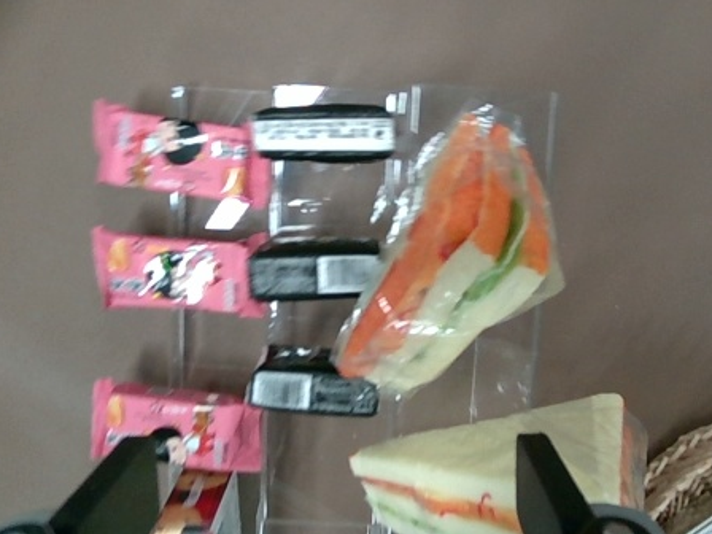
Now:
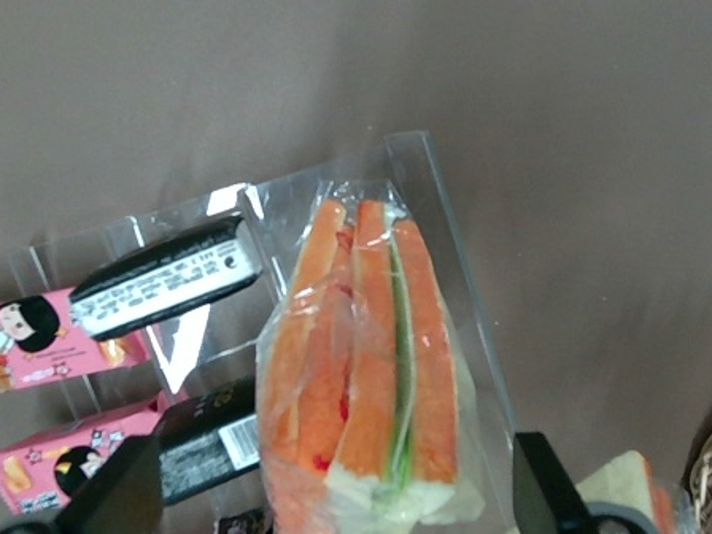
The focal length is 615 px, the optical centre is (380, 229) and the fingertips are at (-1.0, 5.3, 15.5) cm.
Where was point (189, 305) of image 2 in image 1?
[336, 156]
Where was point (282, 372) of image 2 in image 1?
[442, 187]
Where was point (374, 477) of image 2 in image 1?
[490, 259]
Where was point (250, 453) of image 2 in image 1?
[334, 284]
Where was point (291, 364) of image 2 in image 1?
[449, 184]
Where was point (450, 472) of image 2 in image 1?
[543, 267]
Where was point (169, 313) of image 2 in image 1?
[319, 156]
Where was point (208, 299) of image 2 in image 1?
[351, 157]
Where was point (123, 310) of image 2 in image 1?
[288, 140]
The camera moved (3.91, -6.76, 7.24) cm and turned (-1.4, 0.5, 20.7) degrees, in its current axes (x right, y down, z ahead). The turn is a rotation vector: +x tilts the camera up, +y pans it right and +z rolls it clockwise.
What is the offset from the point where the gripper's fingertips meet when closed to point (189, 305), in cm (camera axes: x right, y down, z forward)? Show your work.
Same point in image 1: (336, 156)
Lens distortion: small
Without the rotation = (336, 156) rotated by (1.4, -0.5, -20.7) degrees = (305, 162)
Shift in y = 162 - 305 = -143 px
Pixels from centre = 162 - 229 = -67 px
Depth = (focal length * move down - pixels from centre * move ahead) / shift = (615 * (-6.76) - (-67) * 7.24) / (-143) = (-4157.4 - (-485.08)) / (-143) = -3672.32 / (-143) = 25.7 cm
Right of the camera = (x - centre x) * depth / focal length = (189 - 380) * 25.7 / 615 = -8.0 cm
Down from the camera = (y - centre y) * depth / focal length = (305 - 229) * 25.7 / 615 = 3.2 cm
Offset = (right, down, depth) - fingertips = (-8.0, 3.2, 25.7) - (-1.0, 5.3, 15.5) = (-7.0, -2.1, 10.2) cm
Between the fingers? no
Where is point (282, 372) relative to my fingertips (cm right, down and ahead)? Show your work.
Same point in image 1: (442, 187)
Lens distortion: small
Without the rotation = (442, 187) rotated by (1.4, -0.5, -20.7) degrees = (415, 154)
Shift in y = 154 - 372 = -218 px
Pixels from centre = 154 - 229 = -75 px
Depth = (focal length * move down - pixels from centre * move ahead) / shift = (615 * (-6.76) - (-75) * 7.24) / (-218) = (-4157.4 - (-543)) / (-218) = -3614.4 / (-218) = 16.6 cm
Right of the camera = (x - centre x) * depth / focal length = (282 - 380) * 16.6 / 615 = -2.6 cm
Down from the camera = (y - centre y) * depth / focal length = (372 - 229) * 16.6 / 615 = 3.9 cm
Offset = (right, down, depth) - fingertips = (-2.6, 3.9, 16.6) - (-1.0, 5.3, 15.5) = (-1.6, -1.4, 1.1) cm
Between the fingers? maybe
